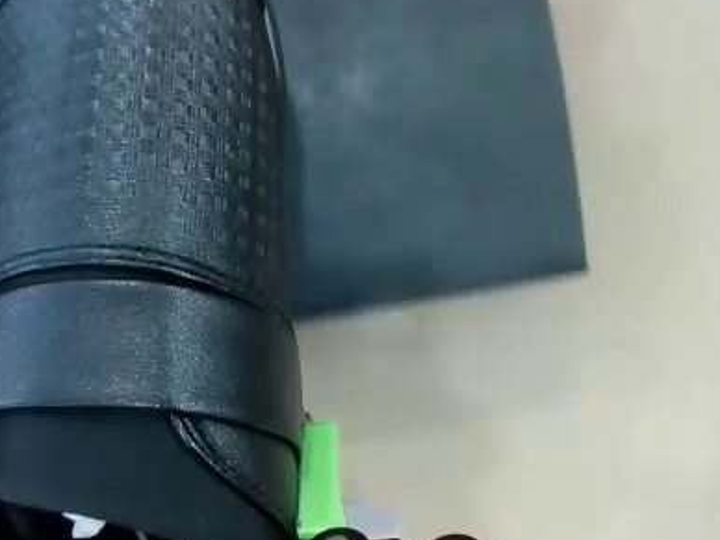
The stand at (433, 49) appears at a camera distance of 283 mm.
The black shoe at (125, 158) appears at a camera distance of 107 mm.
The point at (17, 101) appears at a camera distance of 109 mm.
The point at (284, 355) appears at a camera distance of 120 mm.
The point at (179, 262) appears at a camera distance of 106 mm.
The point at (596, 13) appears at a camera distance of 379 mm.
